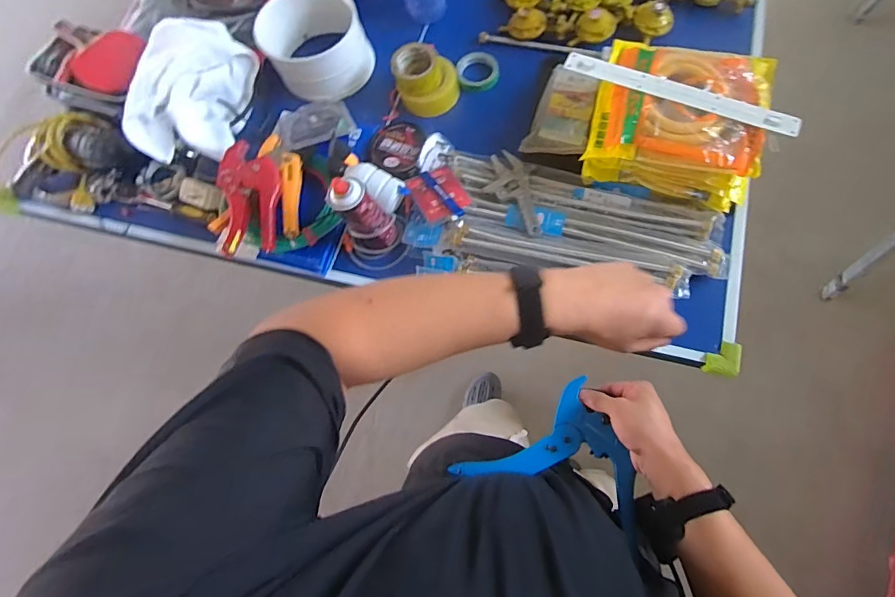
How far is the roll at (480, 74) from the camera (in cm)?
101.6
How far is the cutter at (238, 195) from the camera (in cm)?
84.4
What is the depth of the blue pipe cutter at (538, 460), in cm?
55.2
